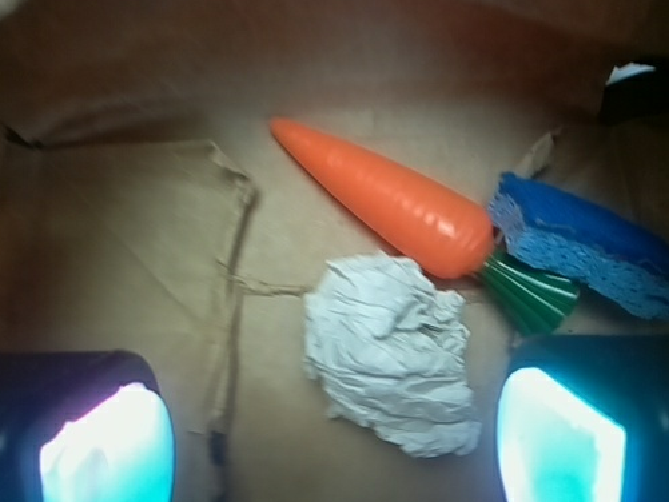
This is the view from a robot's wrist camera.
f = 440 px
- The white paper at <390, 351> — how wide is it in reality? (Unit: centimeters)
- 4.9 cm
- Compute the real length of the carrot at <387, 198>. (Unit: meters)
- 0.083 m
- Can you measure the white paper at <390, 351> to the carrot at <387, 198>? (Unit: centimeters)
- 5.6 cm
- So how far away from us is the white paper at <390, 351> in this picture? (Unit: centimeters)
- 11.8 cm
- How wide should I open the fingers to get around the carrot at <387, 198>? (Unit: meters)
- 0.024 m
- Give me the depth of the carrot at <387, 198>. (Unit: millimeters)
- 152 mm
